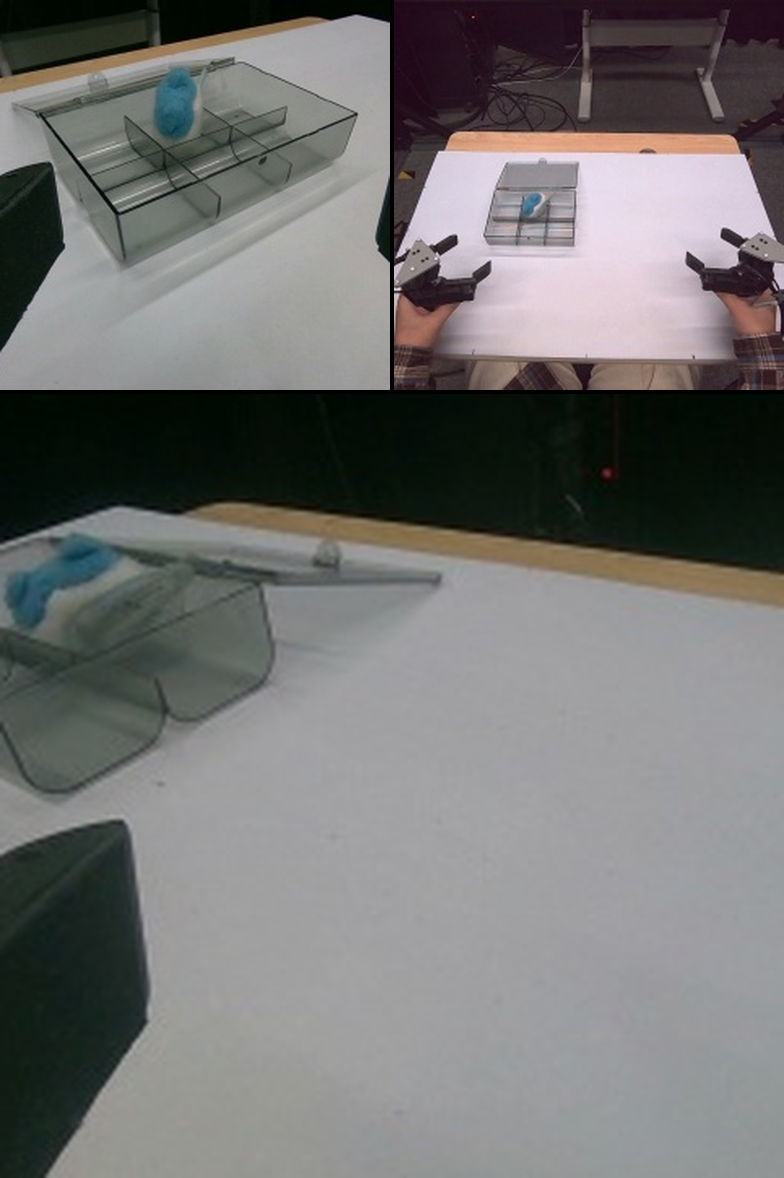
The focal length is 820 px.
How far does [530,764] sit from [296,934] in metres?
0.109

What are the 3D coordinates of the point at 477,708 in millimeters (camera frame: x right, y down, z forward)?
(36, -32, 336)

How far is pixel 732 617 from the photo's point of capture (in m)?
0.382

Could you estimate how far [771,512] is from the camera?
1.707 metres

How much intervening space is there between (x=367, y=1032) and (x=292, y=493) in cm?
137.9

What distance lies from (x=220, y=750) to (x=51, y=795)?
6.5 cm

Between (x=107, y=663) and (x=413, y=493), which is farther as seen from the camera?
(x=413, y=493)

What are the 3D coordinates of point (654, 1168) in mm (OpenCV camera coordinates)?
(53, 78, 162)

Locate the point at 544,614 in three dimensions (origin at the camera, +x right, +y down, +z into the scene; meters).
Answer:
(0.078, -0.087, 0.410)

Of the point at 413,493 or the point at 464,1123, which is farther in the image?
the point at 413,493

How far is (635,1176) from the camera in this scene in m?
0.161

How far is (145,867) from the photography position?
0.273 meters

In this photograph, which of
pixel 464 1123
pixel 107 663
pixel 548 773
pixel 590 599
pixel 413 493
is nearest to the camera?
pixel 464 1123

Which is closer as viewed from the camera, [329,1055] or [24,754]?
[329,1055]

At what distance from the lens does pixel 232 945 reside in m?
0.234

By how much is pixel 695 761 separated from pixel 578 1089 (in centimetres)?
14.5

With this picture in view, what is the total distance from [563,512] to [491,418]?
343 millimetres

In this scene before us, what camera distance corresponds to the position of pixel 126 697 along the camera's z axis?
1.058ft

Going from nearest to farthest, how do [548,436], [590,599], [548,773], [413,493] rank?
[548,773] < [590,599] < [413,493] < [548,436]

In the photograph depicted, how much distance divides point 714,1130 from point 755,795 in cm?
13.1

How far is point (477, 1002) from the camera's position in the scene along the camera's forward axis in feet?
0.671

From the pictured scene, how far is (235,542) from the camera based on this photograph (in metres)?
0.586

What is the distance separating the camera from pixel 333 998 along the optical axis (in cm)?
21.3
